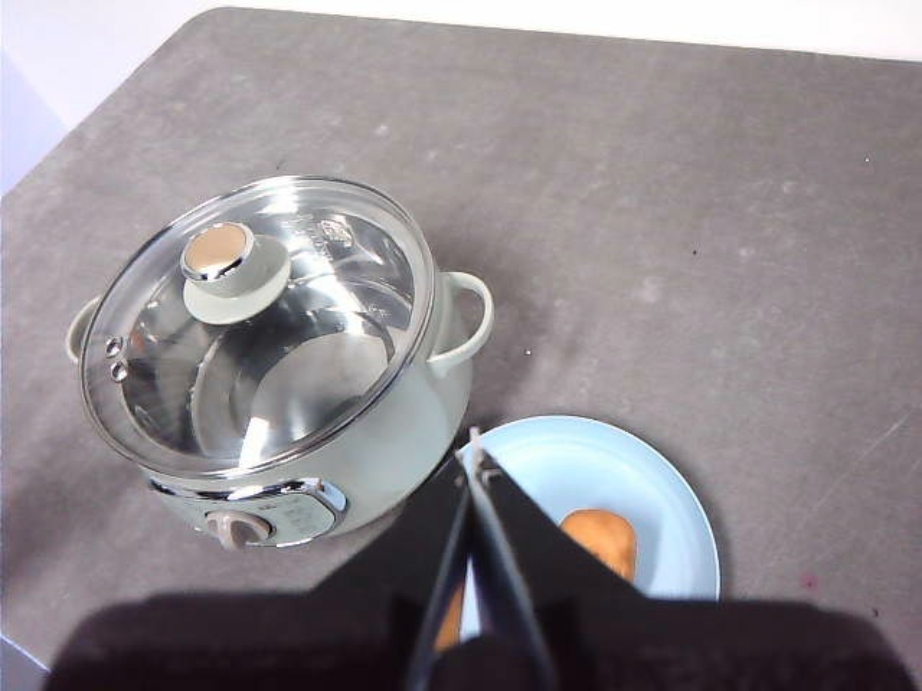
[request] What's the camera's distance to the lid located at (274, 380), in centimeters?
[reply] 53.4 centimeters.
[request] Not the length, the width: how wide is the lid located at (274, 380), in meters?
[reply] 0.236 meters.
